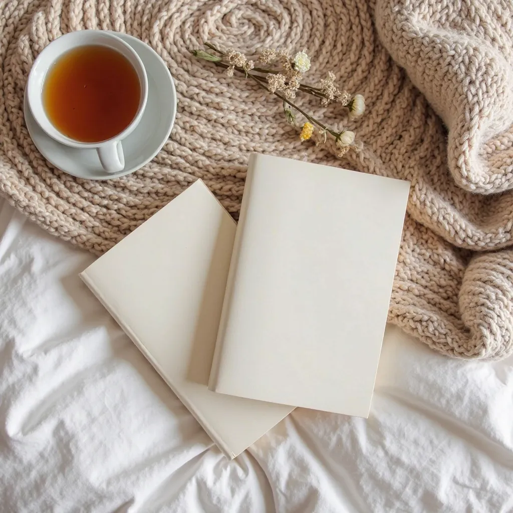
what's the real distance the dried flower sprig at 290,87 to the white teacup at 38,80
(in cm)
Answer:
21.8 cm
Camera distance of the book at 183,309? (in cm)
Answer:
68.1 cm
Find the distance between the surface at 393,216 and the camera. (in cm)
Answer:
67.7 cm
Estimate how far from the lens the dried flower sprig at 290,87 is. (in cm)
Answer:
69.2 cm
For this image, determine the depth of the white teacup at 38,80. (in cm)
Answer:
65.3 cm
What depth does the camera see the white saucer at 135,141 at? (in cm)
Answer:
69.2 cm
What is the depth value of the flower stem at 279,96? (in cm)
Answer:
69.7 cm
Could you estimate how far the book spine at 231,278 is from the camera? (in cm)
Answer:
67.4 cm
